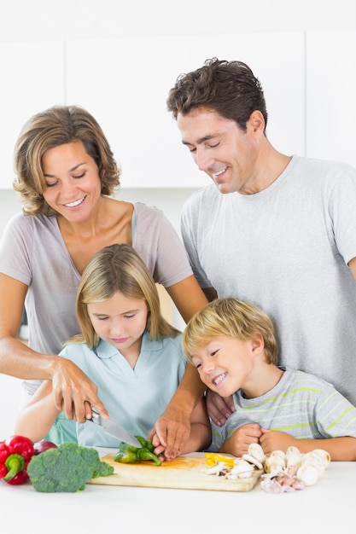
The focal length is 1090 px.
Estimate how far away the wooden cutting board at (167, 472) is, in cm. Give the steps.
Opposite edges: (108, 463), (261, 471)
Physical size ≈ 25.0 cm
Size in the image = √((261 − 108)² + (471 − 463)²) = 153 px
Depth = focal length × physical size ÷ size in the image = 1090 × 25.0 ÷ 153 = 178.1 cm
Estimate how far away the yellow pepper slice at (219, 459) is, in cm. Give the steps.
Opposite edges: (205, 459), (234, 461)
Physical size ≈ 5.0 cm
Size in the image = √((234 − 205)² + (461 − 459)²) = 29 px
Depth = focal length × physical size ÷ size in the image = 1090 × 5.0 ÷ 29 = 187.9 cm
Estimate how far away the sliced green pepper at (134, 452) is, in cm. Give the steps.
Opposite edges: (114, 457), (160, 460)
Physical size ≈ 7.8 cm
Size in the image = √((160 − 114)² + (460 − 457)²) = 46 px
Depth = focal length × physical size ÷ size in the image = 1090 × 7.8 ÷ 46 = 184.8 cm
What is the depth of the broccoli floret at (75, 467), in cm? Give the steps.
Opposite edges: (30, 481), (98, 454)
Physical size ≈ 11.5 cm
Size in the image = √((98 − 30)² + (481 − 454)²) = 73 px
Depth = focal length × physical size ÷ size in the image = 1090 × 11.5 ÷ 73 = 171.7 cm
